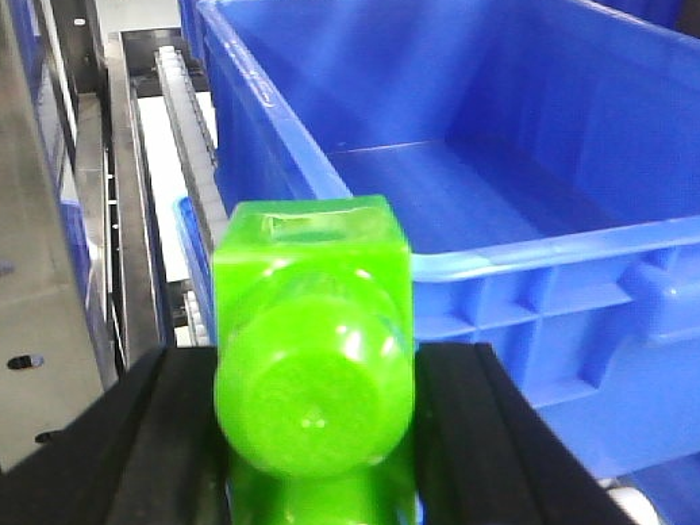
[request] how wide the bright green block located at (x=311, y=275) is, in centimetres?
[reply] 2.7 centimetres.
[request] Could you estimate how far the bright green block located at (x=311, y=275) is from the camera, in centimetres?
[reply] 9.4 centimetres.
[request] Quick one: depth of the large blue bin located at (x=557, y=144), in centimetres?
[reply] 60.7 centimetres.
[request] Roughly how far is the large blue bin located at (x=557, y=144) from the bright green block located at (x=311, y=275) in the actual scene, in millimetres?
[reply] 564 millimetres.
